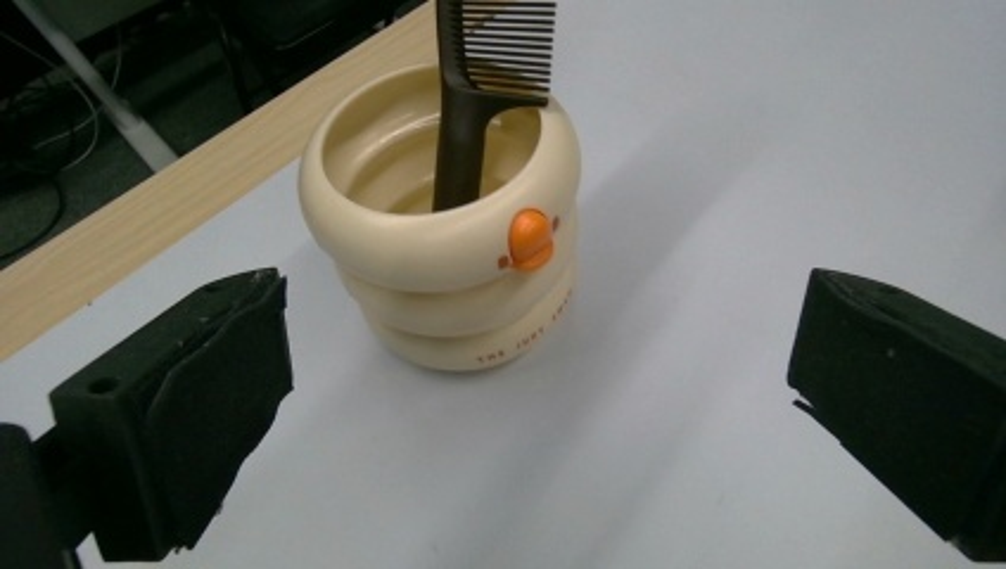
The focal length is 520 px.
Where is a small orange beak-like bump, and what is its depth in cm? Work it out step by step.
Position in the image: (530, 238)
Opposite edges: (530, 209), (530, 271)
Size in the image = 271 − 209 = 62 px
True size ≈ 2.1 cm
Depth = focal length × true size / size in the image = 520 × 2.1 / 62 = 17.6 cm
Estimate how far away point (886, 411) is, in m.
0.07
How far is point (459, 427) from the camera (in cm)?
21.9
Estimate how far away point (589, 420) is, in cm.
21.7
